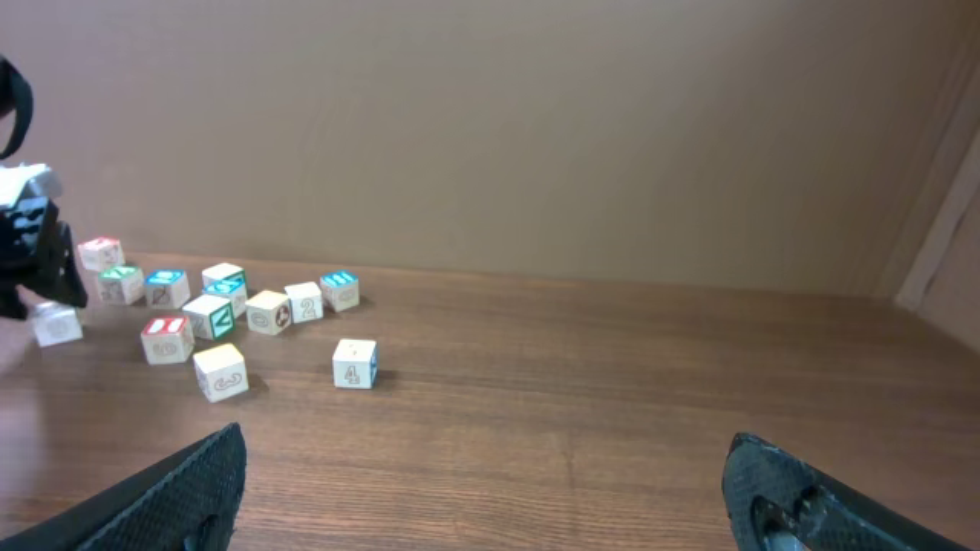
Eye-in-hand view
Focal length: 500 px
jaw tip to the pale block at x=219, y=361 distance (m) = 0.36
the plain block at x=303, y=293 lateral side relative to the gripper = left
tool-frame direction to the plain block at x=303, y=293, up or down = down
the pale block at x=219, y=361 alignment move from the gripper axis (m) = left 0.21, down 0.15
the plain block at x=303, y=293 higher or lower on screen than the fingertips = higher
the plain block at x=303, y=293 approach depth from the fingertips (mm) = 371
